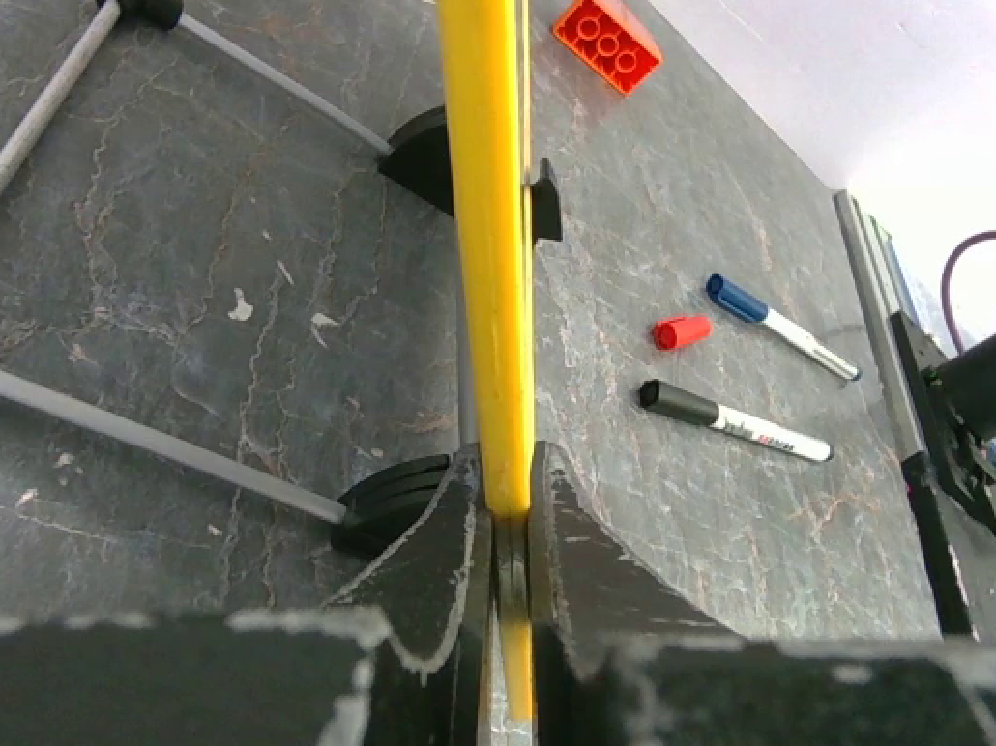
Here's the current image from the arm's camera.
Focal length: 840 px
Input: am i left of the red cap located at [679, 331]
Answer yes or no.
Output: yes
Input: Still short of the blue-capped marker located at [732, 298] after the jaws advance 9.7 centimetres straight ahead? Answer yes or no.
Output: yes
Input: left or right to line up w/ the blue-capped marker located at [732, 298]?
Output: Pretty sure it's right.
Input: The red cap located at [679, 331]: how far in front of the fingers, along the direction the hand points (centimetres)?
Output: It's 16.1 centimetres.
